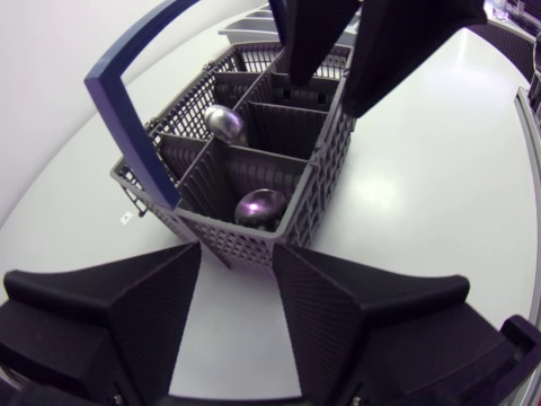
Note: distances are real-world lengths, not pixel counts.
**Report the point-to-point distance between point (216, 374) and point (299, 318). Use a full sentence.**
The actual distance between point (216, 374) and point (299, 318) is close to 169 mm.

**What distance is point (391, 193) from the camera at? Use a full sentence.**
The distance between the camera and point (391, 193) comes out to 258 mm.

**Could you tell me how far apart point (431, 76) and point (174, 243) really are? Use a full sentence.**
The distance from point (431, 76) to point (174, 243) is 499 mm.

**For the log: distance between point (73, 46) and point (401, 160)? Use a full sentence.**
Point (401, 160) lies at a distance from point (73, 46) of about 693 mm.

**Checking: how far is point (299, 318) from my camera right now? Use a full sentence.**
Point (299, 318) appears at a camera distance of 79 mm.

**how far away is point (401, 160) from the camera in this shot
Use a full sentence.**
From the viewpoint of this photo, point (401, 160) is 278 mm away.

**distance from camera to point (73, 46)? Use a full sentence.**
The distance between the camera and point (73, 46) comes out to 378 mm.

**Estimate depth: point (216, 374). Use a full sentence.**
The distance between the lens and point (216, 374) is 188 mm.

